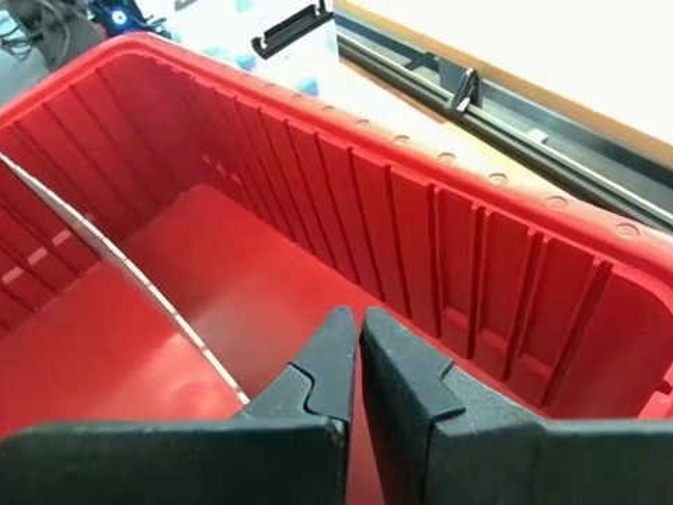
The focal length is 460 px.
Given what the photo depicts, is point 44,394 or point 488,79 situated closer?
point 44,394

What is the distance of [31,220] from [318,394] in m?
0.38

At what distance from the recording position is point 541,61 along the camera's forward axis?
0.56m

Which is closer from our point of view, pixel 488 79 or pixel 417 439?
pixel 417 439

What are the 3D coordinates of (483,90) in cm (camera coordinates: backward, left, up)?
(-59.1, -18.8, 20.8)

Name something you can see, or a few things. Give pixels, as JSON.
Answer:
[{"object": "bin", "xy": [506, 282]}]

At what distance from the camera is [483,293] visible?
0.24 m

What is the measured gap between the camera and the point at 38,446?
3.4cm

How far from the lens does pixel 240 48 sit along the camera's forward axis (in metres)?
0.54

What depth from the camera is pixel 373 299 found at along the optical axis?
1.090 ft

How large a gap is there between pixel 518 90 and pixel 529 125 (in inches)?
2.03

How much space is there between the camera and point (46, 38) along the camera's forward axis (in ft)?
1.68

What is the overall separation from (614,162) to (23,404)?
0.58m

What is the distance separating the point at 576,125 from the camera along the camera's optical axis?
0.51 metres

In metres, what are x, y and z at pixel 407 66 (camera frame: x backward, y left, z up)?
(-0.659, -0.102, 0.268)

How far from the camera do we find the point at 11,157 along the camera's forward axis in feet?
1.06

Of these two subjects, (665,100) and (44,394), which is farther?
(665,100)

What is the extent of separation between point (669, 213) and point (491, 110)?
0.777ft
